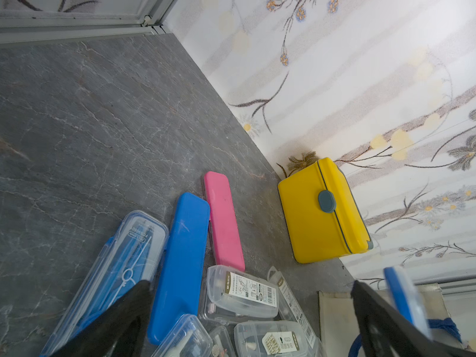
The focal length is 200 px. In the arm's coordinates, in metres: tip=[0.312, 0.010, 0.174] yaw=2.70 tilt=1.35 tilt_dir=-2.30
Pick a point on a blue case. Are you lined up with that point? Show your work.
Blue case: at (176, 301)
Where the gripper would land if lowered vertically: (103, 324)
Offset right in the picture: about 0.054 m
Offset up in the picture: about 0.023 m
Picture right, in the arm's axes = (cos(yaw), sin(yaw)) = (cos(2.70), sin(2.70)) = (-0.904, 0.427)
Picture up, in the arm's axes = (-sin(yaw), cos(yaw)) = (-0.427, -0.904)
Move = offset right * picture right + offset up * picture up = 0.054 * (-0.904, 0.427) + 0.023 * (-0.427, -0.904) = (-0.059, 0.002) m
Goal = tip + move = (0.312, 0.010) + (-0.059, 0.002) = (0.253, 0.012) m
Length of the move = sqrt((-0.059)^2 + 0.002^2) = 0.059 m
Lined up (within 0.02 m)? 0.059 >= 0.02, so no
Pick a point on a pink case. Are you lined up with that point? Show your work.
Pink case: at (227, 249)
Where the gripper would land if lowered vertically: (103, 324)
Offset right in the picture: about 0.119 m
Offset up in the picture: about 0.097 m
Picture right, in the arm's axes = (cos(yaw), sin(yaw)) = (cos(2.70), sin(2.70)) = (-0.904, 0.427)
Picture up, in the arm's axes = (-sin(yaw), cos(yaw)) = (-0.427, -0.904)
Move = offset right * picture right + offset up * picture up = 0.119 * (-0.904, 0.427) + 0.097 * (-0.427, -0.904) = (-0.149, -0.037) m
Goal = tip + move = (0.312, 0.010) + (-0.149, -0.037) = (0.163, -0.027) m
Length of the move = sqrt((-0.149)^2 + (-0.037)^2) = 0.154 m
Lined up (within 0.02 m)? 0.154 >= 0.02, so no
